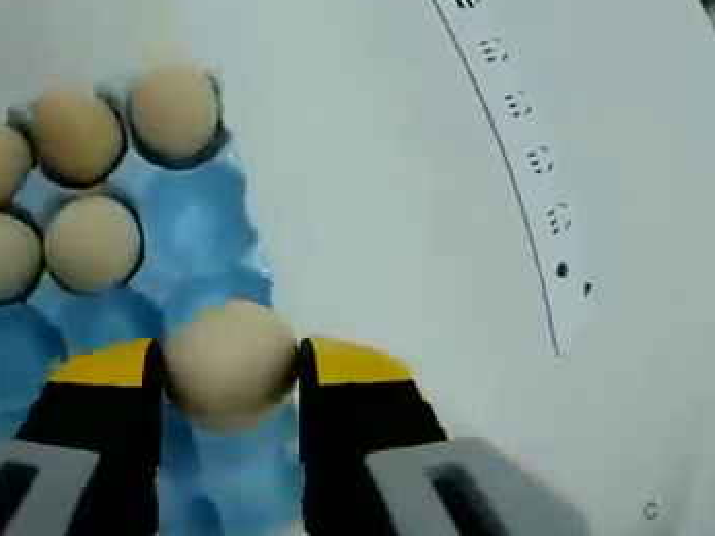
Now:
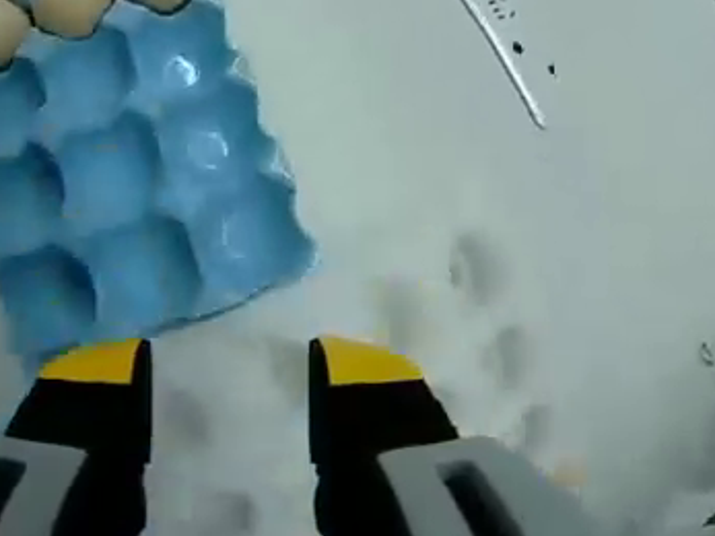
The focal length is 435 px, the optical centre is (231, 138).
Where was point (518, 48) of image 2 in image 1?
[562, 271]
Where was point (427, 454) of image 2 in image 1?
on the gripper
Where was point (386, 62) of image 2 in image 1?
[429, 301]
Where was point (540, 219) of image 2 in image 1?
[528, 439]
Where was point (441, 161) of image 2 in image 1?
[455, 402]
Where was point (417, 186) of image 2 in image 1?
hidden
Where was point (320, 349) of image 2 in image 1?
on the gripper
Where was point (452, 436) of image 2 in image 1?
on the gripper
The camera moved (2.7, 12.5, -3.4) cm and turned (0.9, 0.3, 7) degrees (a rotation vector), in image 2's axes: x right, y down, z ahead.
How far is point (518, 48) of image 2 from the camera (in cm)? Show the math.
Same point in image 1: (562, 271)
Lens distortion: too large to triangulate
Depth ≈ 25.4 cm
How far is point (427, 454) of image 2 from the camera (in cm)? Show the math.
Same point in image 1: it moves with the camera, so can't triangulate
Depth ≈ 5.0 cm
